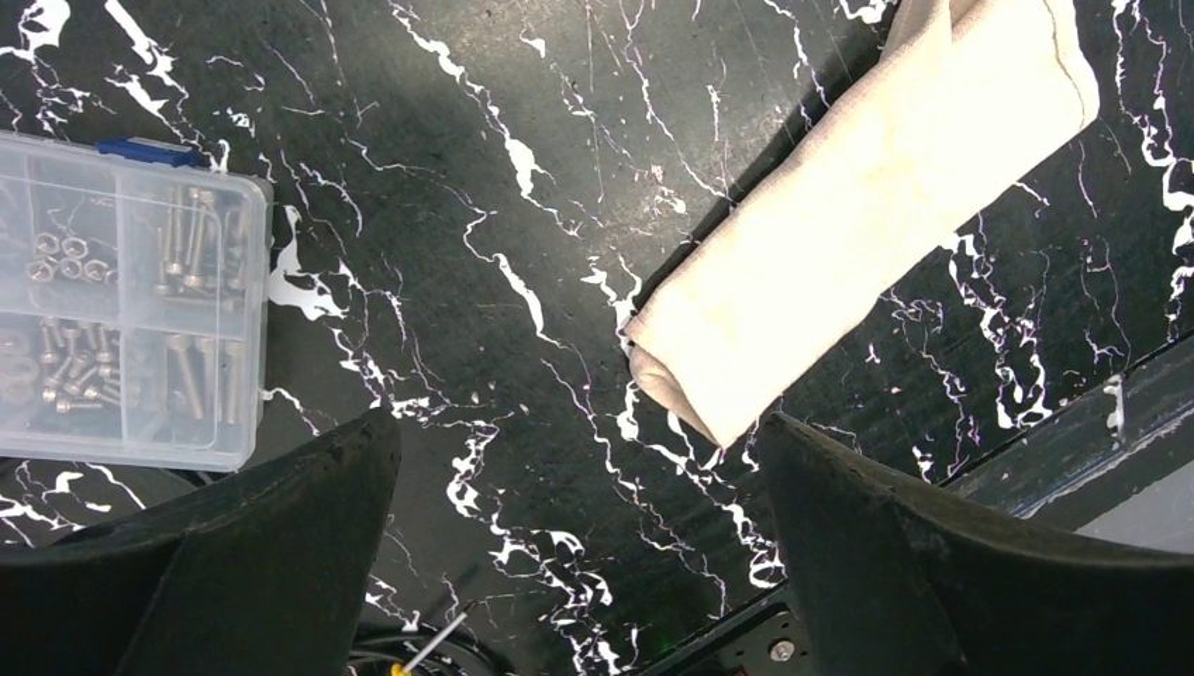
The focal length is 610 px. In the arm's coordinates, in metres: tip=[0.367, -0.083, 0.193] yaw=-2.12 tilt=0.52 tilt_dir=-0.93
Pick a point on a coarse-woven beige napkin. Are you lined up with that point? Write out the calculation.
Coarse-woven beige napkin: at (976, 95)
Going straight down, the gripper lands at: (507, 247)
Error right in the picture ≈ 0.225 m
Error up in the picture ≈ 0.075 m
Picture right, in the arm's axes = (cos(yaw), sin(yaw)) = (cos(-2.12), sin(-2.12)) = (-0.522, -0.853)
Picture up, in the arm's axes = (-sin(yaw), cos(yaw)) = (0.853, -0.522)
Move = error right × picture right + error up × picture up = 0.225 × (-0.522, -0.853) + 0.075 × (0.853, -0.522) = (-0.053, -0.231) m
Target = tip + move = (0.367, -0.083) + (-0.053, -0.231) = (0.314, -0.314) m
Length of the move = √((-0.053)² + (-0.231)²) = 0.237 m
Lined up (within 0.02 m)? 0.237 ≥ 0.02, so no
